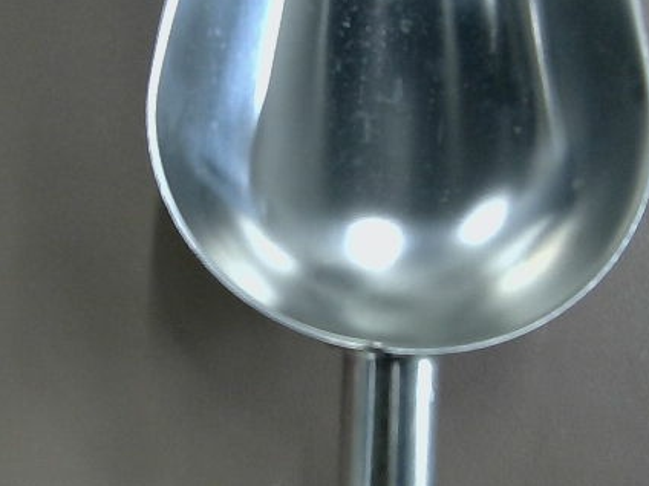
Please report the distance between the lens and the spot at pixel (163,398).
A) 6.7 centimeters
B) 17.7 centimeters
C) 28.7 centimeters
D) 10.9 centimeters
B) 17.7 centimeters
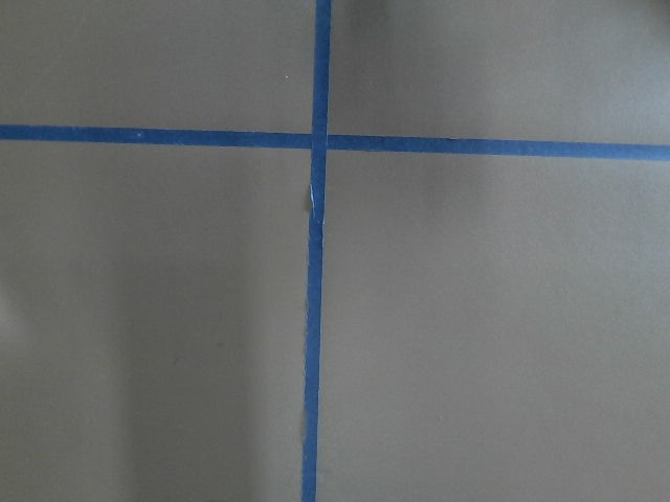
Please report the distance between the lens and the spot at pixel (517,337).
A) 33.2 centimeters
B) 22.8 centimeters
A) 33.2 centimeters
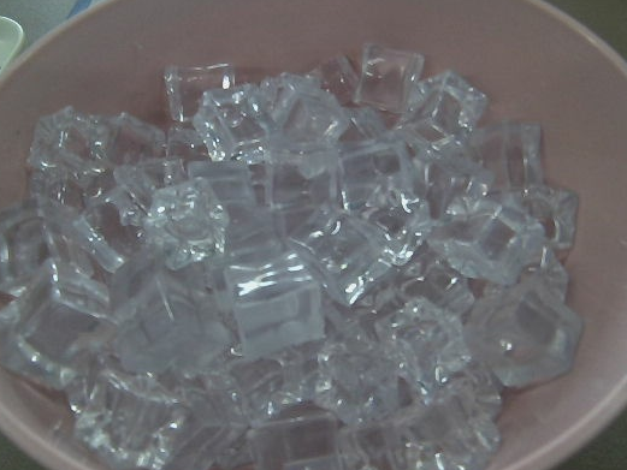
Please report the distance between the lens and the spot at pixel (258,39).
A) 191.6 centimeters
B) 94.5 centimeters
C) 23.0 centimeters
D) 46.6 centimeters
C) 23.0 centimeters
